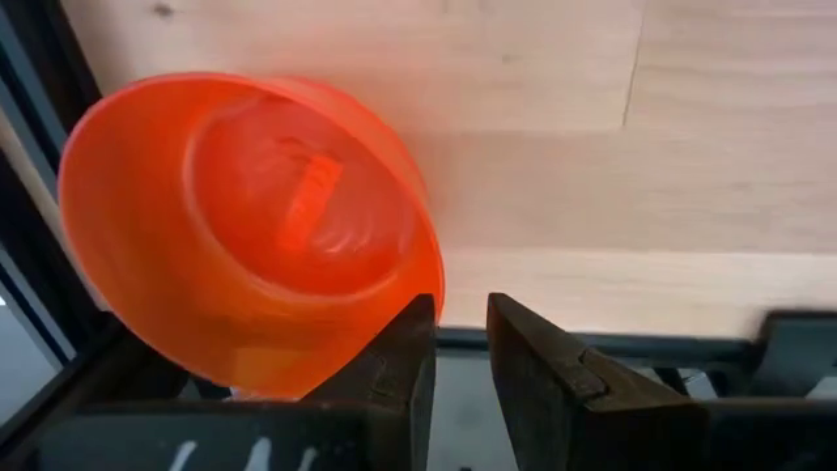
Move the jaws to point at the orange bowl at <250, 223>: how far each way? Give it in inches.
3.1 inches to the left / 0.2 inches up
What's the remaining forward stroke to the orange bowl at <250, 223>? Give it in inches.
2.5 inches
